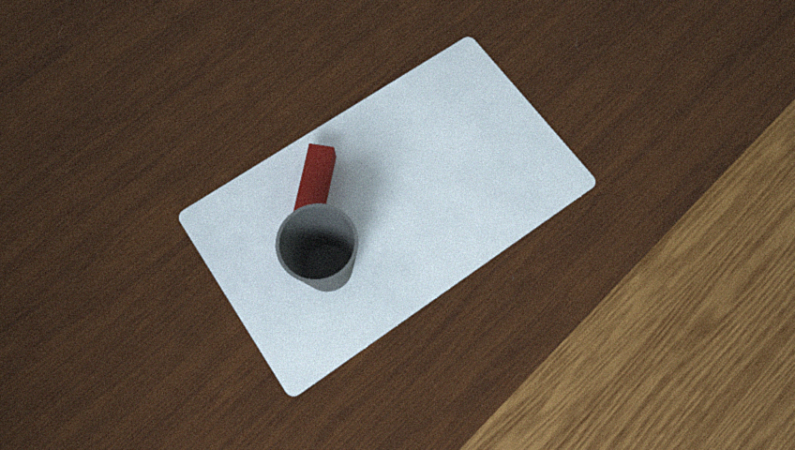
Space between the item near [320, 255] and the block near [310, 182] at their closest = 0.016 m
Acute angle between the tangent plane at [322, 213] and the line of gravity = 7 deg
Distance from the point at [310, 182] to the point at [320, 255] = 0.068 m
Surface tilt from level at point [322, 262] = 0 deg
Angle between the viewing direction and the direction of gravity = 18 deg
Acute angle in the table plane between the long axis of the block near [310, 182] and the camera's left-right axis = 81 deg
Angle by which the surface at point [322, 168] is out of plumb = 90 deg
